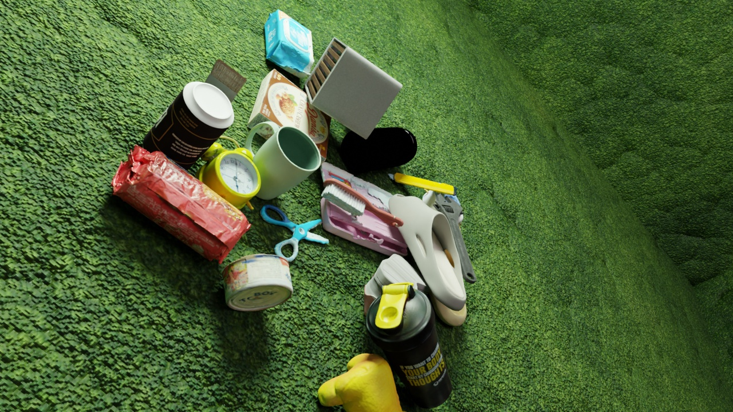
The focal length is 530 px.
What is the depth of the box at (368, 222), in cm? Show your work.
Edges: (323, 163), (406, 255)
Actual size across the view ≈ 23.1 cm
Size in pixels = √((406 − 323)² + (255 − 163)²) = 124 px
Depth = focal length × actual size ÷ size in pixels = 530 × 23.1 ÷ 124 = 98.7 cm
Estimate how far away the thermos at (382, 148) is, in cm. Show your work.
Edges: (339, 154), (417, 143)
Actual size across the view ≈ 16.5 cm
Size in pixels = √((417 − 339)² + (154 − 143)²) = 79 px
Depth = focal length × actual size ÷ size in pixels = 530 × 16.5 ÷ 79 = 110.7 cm
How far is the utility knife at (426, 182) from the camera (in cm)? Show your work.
Edges: (389, 176), (455, 191)
Actual size across the view ≈ 14.8 cm
Size in pixels = √((455 − 389)² + (191 − 176)²) = 68 px
Depth = focal length × actual size ÷ size in pixels = 530 × 14.8 ÷ 68 = 115.4 cm
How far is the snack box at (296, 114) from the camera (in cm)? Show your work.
Edges: (255, 98), (328, 132)
Actual size across the view ≈ 14.7 cm
Size in pixels = √((328 − 255)² + (132 − 98)²) = 81 px
Depth = focal length × actual size ÷ size in pixels = 530 × 14.7 ÷ 81 = 96.2 cm
